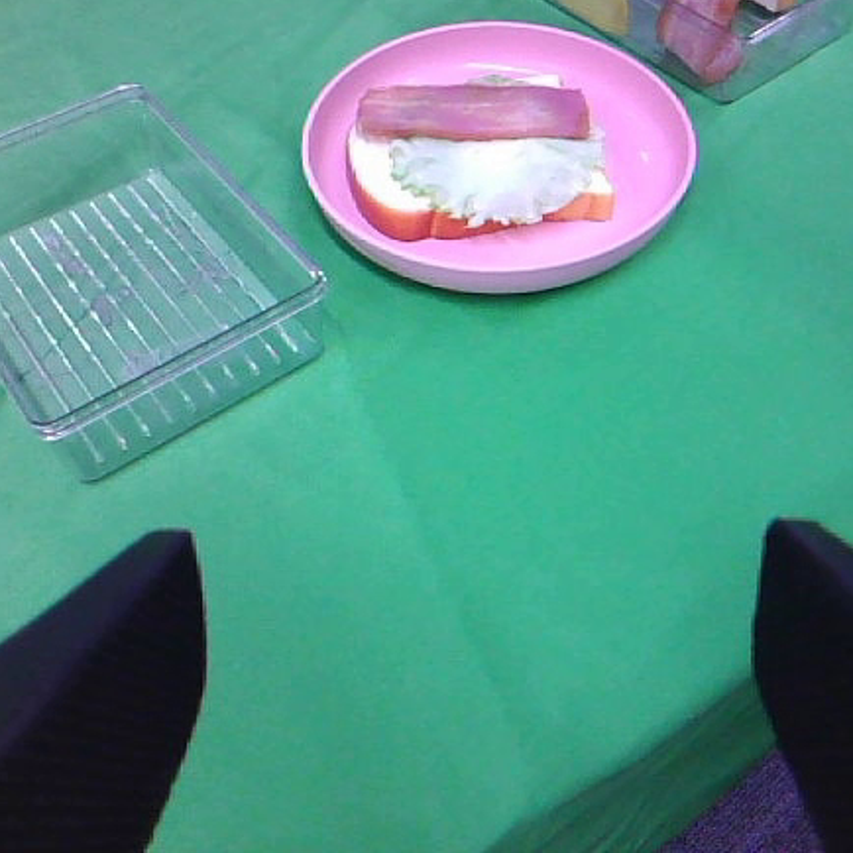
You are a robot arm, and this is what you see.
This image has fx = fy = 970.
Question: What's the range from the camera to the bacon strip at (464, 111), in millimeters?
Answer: Around 534 millimeters

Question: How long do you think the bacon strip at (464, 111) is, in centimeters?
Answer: Around 12.6 centimeters

